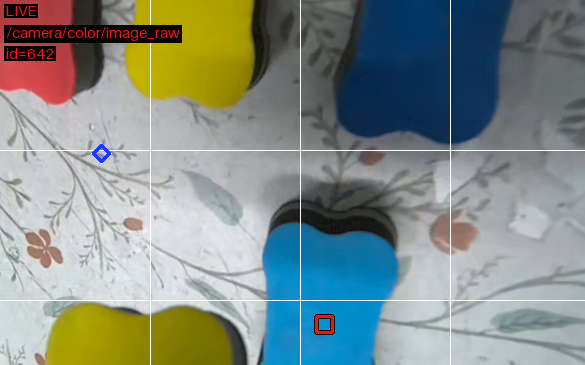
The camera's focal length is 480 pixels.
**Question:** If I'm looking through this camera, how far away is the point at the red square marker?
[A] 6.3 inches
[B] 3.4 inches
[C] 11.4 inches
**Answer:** [A]

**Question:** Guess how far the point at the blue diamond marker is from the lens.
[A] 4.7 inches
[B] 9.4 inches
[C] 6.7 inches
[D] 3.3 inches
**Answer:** [C]

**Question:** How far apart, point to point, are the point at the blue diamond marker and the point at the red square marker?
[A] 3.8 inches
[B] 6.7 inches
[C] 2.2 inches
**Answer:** [A]

